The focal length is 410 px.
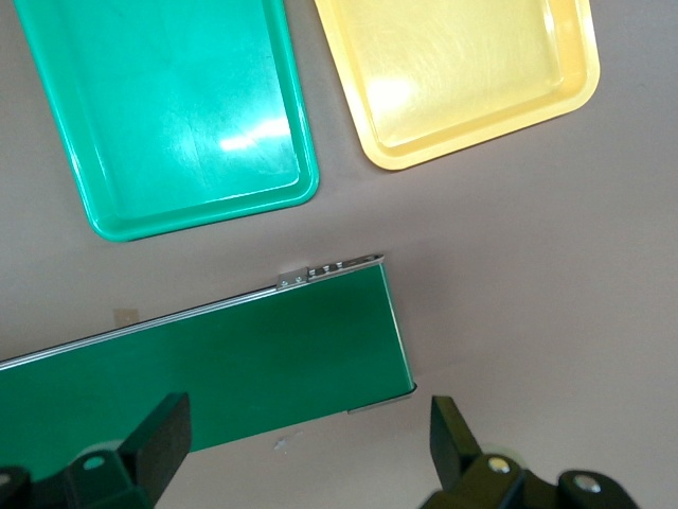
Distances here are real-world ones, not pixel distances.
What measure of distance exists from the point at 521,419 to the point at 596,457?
0.13 metres

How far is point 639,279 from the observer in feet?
1.68

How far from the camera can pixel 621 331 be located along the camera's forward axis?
52.4 centimetres

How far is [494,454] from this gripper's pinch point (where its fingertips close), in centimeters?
7.6

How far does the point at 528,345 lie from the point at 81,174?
1.834 ft

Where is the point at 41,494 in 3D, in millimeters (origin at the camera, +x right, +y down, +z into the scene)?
(-74, 59, 101)

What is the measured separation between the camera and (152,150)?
17.65 inches

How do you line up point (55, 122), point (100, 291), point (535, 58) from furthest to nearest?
point (100, 291)
point (535, 58)
point (55, 122)

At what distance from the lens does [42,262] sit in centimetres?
46.8

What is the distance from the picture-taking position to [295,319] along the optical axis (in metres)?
0.42

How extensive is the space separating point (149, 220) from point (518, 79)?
43.9cm

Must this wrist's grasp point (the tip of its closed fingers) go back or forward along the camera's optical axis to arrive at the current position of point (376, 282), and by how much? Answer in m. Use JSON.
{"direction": "forward", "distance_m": 0.259}

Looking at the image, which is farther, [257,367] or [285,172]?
[285,172]

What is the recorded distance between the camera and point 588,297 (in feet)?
1.68

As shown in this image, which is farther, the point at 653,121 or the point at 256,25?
the point at 653,121

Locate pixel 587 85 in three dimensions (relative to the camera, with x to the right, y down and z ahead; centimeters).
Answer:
(26.2, -18.2, 43.3)

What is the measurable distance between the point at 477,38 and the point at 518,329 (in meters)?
0.34

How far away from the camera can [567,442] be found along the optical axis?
0.56 meters

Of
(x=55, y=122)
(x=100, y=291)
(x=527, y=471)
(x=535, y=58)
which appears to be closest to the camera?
(x=527, y=471)

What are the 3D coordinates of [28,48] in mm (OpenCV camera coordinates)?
(-325, -215, 422)

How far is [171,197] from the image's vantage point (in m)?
0.46

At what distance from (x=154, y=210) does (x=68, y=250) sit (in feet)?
0.37

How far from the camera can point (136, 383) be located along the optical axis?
429 mm

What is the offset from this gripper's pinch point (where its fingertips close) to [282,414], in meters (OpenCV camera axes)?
(-0.054, 0.112, 0.281)

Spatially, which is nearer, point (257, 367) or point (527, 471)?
point (527, 471)

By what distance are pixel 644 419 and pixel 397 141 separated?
50.3 cm

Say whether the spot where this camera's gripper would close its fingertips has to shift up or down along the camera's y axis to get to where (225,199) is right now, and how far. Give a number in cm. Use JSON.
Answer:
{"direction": "up", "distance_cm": 12.3}
